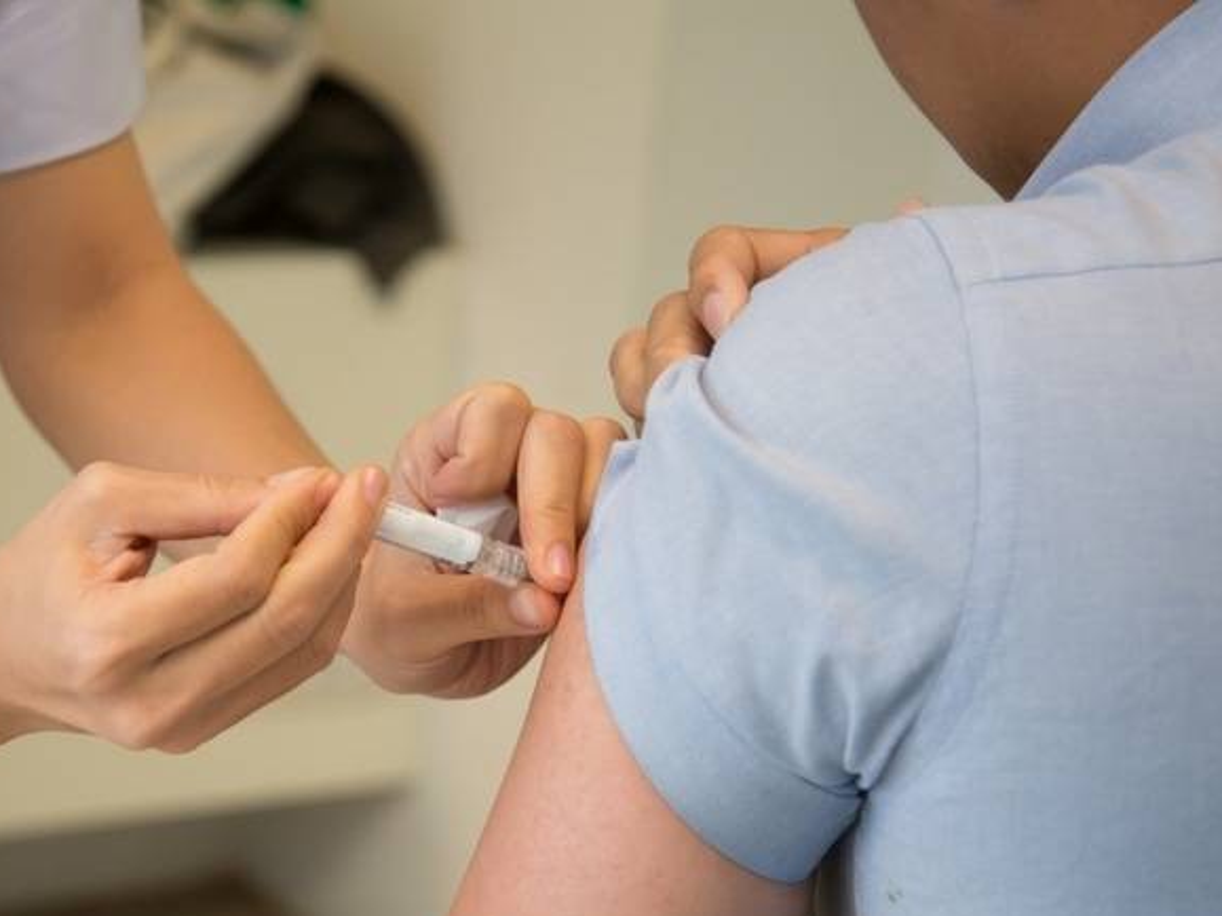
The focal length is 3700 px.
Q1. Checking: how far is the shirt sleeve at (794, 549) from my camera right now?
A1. The camera is 4.0 feet from the shirt sleeve at (794, 549).

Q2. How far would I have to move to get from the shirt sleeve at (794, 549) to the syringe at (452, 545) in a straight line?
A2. Just about 0.8 feet.

